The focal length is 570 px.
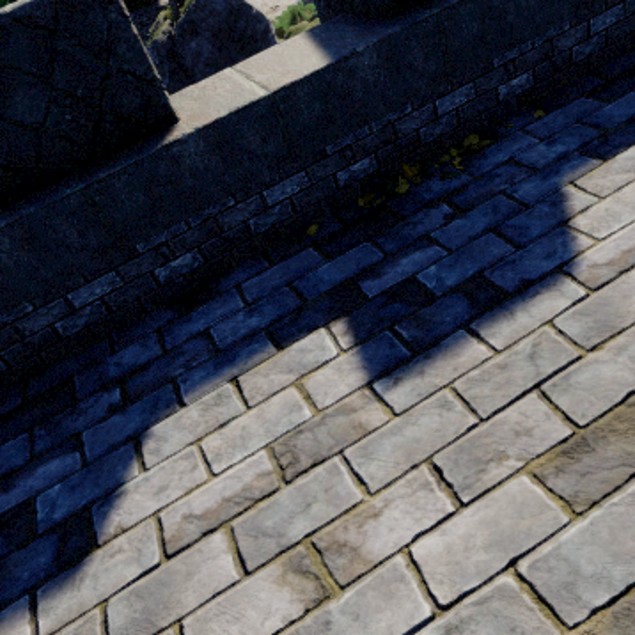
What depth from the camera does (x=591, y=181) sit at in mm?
3663

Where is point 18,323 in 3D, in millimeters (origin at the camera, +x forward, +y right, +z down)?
(3801, -1993, 25)

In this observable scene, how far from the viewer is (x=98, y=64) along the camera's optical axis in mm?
3391

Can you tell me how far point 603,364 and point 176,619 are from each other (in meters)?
2.22

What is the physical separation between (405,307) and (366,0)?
7.78ft

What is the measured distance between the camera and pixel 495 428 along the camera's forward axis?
2.65 meters

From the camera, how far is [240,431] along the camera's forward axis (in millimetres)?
3096

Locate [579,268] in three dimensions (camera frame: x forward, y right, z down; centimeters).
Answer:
(318, 147, -29)

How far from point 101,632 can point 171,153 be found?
8.63 ft

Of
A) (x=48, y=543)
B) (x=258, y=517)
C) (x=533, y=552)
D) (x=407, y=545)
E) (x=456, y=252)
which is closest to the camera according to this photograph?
(x=533, y=552)

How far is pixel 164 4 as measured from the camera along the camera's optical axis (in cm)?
2364

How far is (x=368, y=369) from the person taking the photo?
3.13m

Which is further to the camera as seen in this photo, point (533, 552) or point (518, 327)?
point (518, 327)

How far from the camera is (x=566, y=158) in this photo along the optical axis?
3911 millimetres

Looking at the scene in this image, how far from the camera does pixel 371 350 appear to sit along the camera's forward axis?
322 cm

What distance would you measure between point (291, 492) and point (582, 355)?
5.10ft

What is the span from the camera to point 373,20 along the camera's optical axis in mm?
4082

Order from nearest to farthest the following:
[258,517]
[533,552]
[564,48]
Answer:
1. [533,552]
2. [258,517]
3. [564,48]

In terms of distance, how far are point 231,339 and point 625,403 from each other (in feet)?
7.28

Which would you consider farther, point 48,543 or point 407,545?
point 48,543

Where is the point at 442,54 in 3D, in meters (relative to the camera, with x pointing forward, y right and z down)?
(4.01, 0.91, -1.93)

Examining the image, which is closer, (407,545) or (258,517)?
(407,545)

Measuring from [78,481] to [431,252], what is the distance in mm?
2488
